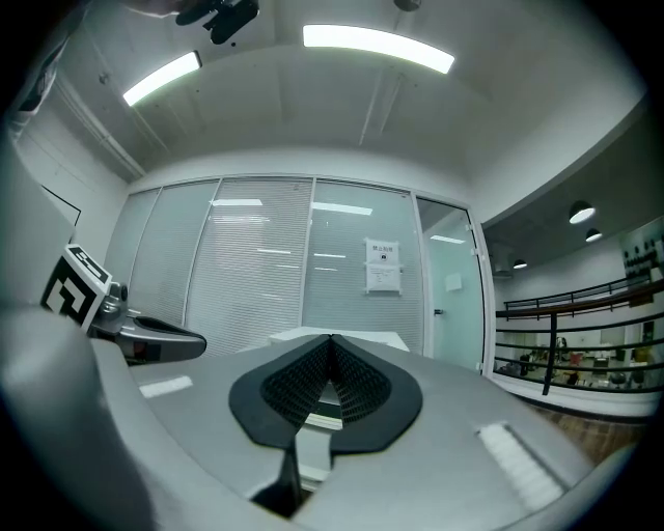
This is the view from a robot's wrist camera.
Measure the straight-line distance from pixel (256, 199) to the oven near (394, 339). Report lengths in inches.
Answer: roughly 62.6 inches
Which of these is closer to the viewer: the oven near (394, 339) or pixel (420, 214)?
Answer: The oven near (394, 339), by the look of it.
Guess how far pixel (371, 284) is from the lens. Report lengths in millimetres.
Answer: The camera is 1264 millimetres from pixel (371, 284).
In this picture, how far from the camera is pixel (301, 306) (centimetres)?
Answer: Pixel (301, 306) sits about 117.0 centimetres away.
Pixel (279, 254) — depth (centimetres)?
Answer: It's about 127.2 centimetres away.
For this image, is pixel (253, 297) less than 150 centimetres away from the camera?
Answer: yes
